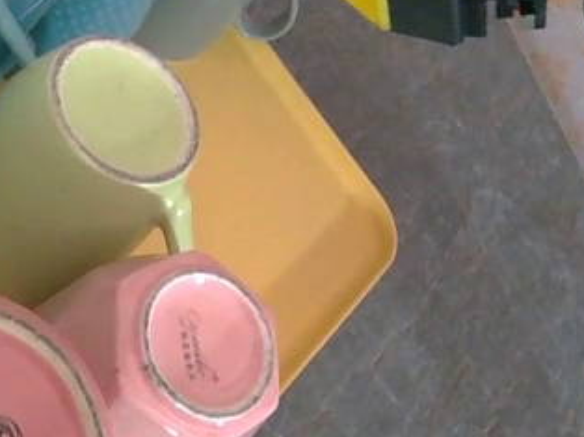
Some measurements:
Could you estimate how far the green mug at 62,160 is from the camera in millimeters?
I'd estimate 227 mm.
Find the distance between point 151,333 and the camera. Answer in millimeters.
It's roughly 205 mm from the lens.
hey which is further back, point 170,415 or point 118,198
Point 118,198 is the more distant one.
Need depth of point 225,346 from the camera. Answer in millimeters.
It's roughly 223 mm from the lens.
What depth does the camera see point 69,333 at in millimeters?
It's roughly 212 mm from the lens.
